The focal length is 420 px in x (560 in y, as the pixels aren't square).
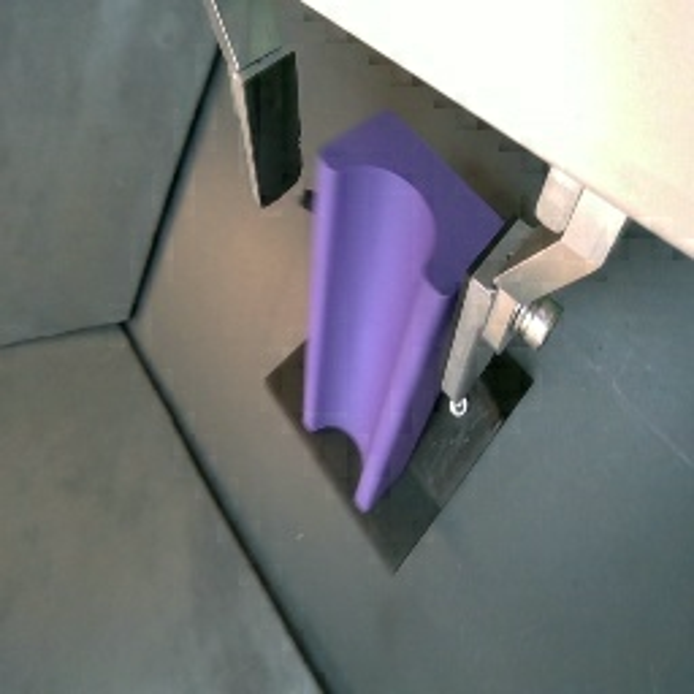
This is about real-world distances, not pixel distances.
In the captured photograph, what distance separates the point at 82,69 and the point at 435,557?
1.200 feet

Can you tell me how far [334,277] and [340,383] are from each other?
0.222 ft

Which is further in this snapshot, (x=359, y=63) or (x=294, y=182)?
(x=359, y=63)

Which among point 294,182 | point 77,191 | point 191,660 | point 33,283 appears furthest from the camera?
point 33,283

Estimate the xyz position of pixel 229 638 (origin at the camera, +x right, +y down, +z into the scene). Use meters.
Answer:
(-0.083, 0.166, 0.318)

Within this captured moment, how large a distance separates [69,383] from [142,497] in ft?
0.391

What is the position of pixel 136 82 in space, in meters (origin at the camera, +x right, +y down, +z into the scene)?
(-0.156, -0.153, 0.324)

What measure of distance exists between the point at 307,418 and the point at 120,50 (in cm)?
25.5

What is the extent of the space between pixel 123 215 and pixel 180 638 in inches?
10.44

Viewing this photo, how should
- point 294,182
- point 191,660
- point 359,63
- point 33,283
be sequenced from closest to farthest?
point 294,182
point 359,63
point 191,660
point 33,283

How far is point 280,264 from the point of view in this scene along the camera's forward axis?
31.0cm

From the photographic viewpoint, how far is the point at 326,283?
173 mm

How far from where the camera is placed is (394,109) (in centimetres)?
25.5

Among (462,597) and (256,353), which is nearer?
(462,597)

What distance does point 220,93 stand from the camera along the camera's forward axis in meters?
0.329

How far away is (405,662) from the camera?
27.8 cm

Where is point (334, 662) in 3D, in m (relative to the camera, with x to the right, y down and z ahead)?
(-0.003, 0.175, 0.310)

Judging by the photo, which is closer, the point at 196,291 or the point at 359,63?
the point at 359,63

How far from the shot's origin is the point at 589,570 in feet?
0.707

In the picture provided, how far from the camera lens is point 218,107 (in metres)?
0.332

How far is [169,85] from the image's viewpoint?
1.071ft

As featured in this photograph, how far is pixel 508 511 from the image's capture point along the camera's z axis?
0.772ft

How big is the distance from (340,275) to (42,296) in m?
0.355
